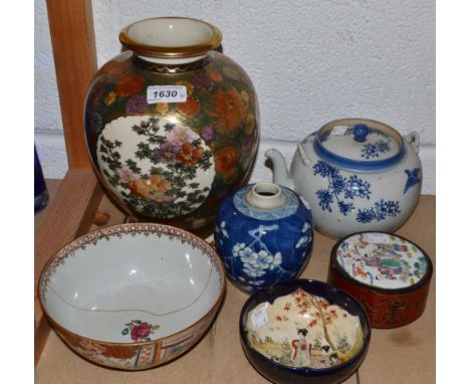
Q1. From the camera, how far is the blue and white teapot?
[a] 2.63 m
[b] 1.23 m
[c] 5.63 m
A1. [b] 1.23 m

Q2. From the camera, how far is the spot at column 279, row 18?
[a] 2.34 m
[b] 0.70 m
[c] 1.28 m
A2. [c] 1.28 m

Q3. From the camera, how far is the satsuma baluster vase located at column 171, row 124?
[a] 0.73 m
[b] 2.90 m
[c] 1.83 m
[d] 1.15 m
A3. [d] 1.15 m

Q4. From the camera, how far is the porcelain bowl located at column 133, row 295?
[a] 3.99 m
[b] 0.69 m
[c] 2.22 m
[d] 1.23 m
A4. [d] 1.23 m

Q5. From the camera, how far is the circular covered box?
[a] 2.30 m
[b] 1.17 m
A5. [b] 1.17 m

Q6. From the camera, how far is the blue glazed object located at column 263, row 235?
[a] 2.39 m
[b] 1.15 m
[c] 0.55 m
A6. [b] 1.15 m

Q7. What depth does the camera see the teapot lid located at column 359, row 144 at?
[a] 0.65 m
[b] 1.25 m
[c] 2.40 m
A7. [b] 1.25 m

